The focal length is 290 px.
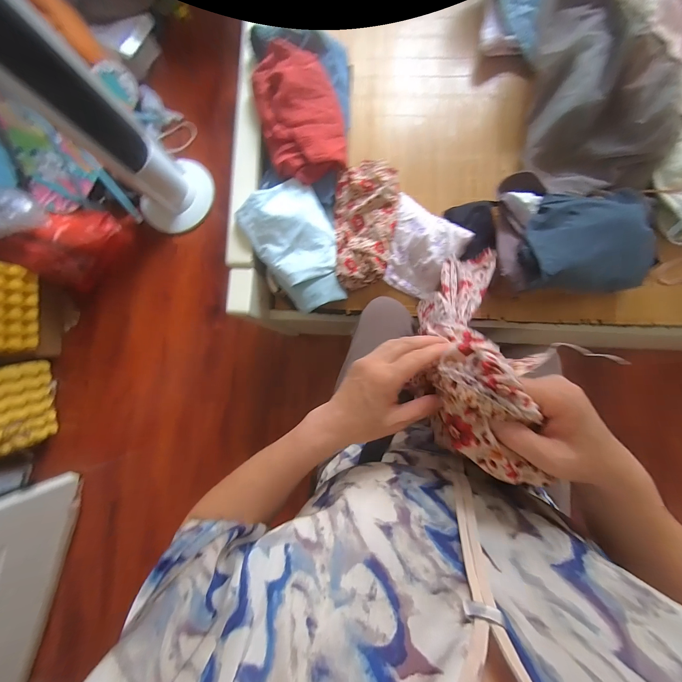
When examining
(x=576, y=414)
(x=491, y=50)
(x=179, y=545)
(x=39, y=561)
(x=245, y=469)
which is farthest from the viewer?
(x=39, y=561)

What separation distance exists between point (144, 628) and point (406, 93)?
3.128 ft

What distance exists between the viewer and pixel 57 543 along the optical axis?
1056 mm

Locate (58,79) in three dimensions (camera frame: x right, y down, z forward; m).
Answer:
(-0.671, -0.622, 0.682)

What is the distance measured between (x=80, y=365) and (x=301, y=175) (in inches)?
46.44

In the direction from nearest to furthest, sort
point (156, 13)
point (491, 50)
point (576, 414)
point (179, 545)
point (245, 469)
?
point (576, 414) < point (179, 545) < point (245, 469) < point (491, 50) < point (156, 13)

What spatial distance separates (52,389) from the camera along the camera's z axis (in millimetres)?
1091

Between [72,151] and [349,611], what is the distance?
1.533 m

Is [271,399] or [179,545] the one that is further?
[271,399]

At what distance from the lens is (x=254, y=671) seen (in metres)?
0.156

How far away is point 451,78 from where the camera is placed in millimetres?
683

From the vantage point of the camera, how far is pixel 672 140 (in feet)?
1.816

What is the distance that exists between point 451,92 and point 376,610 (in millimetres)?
921

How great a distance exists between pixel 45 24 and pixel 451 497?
1231mm

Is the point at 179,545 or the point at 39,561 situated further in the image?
the point at 39,561

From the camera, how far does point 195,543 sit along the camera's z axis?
275 millimetres

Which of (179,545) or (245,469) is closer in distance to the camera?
(179,545)

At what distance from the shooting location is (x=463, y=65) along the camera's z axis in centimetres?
68.3

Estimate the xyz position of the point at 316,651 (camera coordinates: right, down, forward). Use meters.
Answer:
(-0.014, 0.186, 0.172)

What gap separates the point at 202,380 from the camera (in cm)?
112.6

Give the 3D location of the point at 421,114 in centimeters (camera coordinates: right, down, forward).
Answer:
(18.6, -52.5, 66.6)

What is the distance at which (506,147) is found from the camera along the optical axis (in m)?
0.648

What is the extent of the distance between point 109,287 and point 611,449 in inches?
59.09
